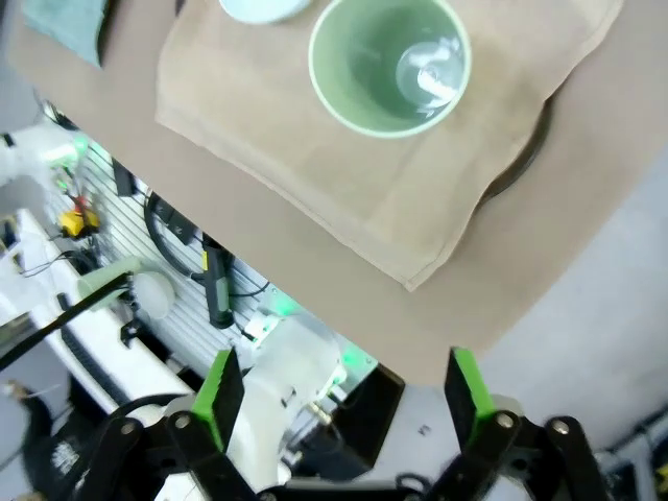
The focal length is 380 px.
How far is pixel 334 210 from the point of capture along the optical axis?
38.5 centimetres

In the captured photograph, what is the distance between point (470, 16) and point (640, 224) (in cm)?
119.0

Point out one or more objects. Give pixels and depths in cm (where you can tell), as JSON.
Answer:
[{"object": "blue bowl", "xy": [262, 9]}, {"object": "pale green cup", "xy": [389, 64], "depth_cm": 29.6}]

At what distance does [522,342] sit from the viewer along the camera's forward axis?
1.365 metres

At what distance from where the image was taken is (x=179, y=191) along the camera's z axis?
0.491m

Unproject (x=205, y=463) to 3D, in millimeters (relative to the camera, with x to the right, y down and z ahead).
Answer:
(-31, 48, 79)

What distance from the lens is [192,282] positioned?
0.770 metres

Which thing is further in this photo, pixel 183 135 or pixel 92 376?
pixel 92 376

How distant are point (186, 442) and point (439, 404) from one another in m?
1.744

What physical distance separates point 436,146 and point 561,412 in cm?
160.9

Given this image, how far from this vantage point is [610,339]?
119.6cm

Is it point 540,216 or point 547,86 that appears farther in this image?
point 540,216

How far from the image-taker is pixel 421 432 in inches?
68.98

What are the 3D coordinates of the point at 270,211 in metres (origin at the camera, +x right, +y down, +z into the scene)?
(-0.078, -0.062, 0.445)

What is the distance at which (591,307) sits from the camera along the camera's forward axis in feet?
3.909

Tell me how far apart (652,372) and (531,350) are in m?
0.595

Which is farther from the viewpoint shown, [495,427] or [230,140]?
[230,140]

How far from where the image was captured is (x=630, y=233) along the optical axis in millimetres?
1032
